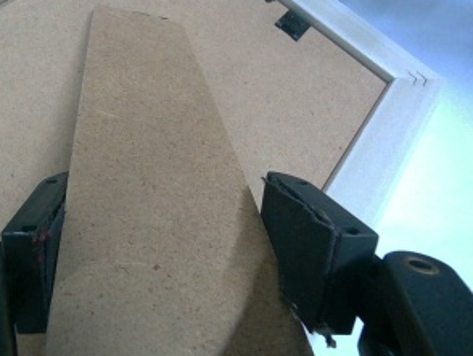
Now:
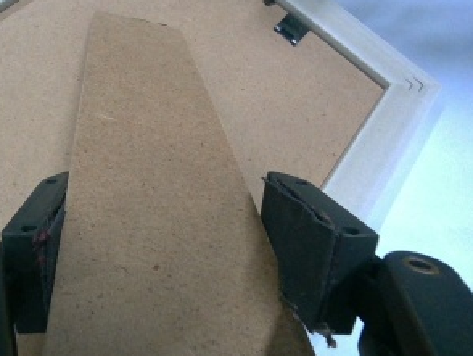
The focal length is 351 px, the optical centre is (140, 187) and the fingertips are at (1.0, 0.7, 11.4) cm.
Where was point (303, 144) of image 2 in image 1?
[308, 137]
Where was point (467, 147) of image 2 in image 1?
[470, 138]
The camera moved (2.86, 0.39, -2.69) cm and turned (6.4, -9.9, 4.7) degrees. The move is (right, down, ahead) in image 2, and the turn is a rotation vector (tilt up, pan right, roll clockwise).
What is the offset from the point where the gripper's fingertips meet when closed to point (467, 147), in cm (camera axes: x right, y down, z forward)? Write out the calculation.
In image 1: (470, 138)
Lens distortion: small
Without the rotation = (470, 138) rotated by (-6.4, 9.9, -4.7) degrees = (596, 137)
Disparity in x = 596 - 467 = 129 px
Pixels from centre = 596 - 140 = 456 px
Depth = (focal length × move right - pixels from centre × move ahead) / disparity = (351 × 2.86 - 456 × (-2.69)) / 129 = (1003.86 - (-1226.64)) / 129 = 2230.5 / 129 = 17.3 cm
Right of the camera ≈ 16.3 cm
Down from the camera ≈ -2.0 cm
From the fingertips = (right, down, depth) - fingertips = (16.3, -2.0, 17.3) - (1.0, 0.7, 11.4) = (15.3, -2.7, 5.9) cm
Between the fingers? no
